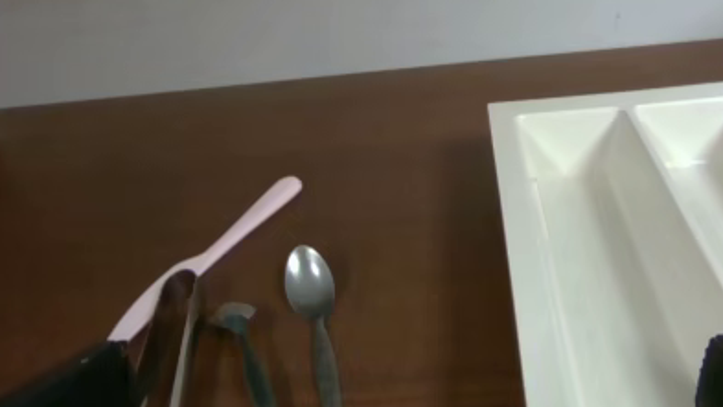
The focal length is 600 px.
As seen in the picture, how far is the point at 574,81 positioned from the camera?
0.520 m

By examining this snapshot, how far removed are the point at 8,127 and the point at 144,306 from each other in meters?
0.397

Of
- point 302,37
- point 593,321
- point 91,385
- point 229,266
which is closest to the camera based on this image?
point 91,385

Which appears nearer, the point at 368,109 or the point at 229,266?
the point at 229,266

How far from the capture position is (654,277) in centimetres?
32.0

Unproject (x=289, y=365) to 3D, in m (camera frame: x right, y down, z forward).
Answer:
(-0.036, 0.084, 0.323)

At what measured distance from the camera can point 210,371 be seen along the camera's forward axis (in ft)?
1.086

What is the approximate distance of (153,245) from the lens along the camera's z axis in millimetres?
435

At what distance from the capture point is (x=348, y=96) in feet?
1.897

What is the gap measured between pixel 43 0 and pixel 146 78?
122 millimetres

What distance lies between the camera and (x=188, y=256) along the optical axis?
0.417 metres

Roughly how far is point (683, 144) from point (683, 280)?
5.48 inches

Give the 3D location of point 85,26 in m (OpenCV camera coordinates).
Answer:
(-0.284, -0.184, 0.637)

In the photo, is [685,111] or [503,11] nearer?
[685,111]

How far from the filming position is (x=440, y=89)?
559 millimetres

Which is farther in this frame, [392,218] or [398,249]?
[392,218]

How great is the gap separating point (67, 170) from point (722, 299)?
523 mm

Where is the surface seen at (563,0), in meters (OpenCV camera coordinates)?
(0.195, -0.194, 0.545)

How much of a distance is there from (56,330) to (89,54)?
375mm

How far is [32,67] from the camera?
2.212ft

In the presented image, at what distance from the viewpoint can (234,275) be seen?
15.41 inches

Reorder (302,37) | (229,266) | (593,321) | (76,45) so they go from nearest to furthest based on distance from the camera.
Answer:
(593,321)
(229,266)
(302,37)
(76,45)

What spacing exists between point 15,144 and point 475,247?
19.32 inches
